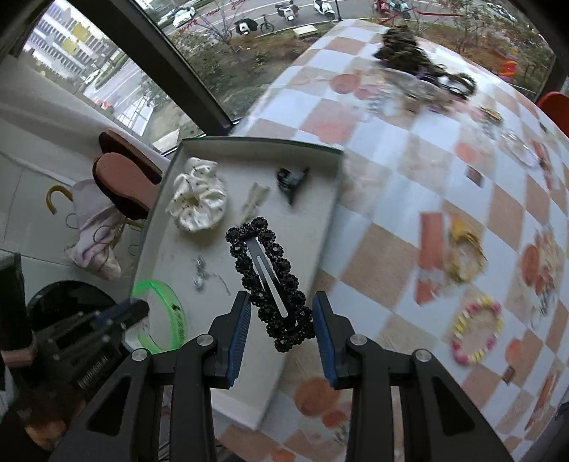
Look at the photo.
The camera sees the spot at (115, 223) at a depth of 0.473 meters.
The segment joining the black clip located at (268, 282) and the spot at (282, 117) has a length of 0.230 meters.
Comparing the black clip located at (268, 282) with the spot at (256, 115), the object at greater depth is the spot at (256, 115).
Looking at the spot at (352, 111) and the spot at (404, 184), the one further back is the spot at (352, 111).
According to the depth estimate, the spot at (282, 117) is 0.273 meters from the camera.
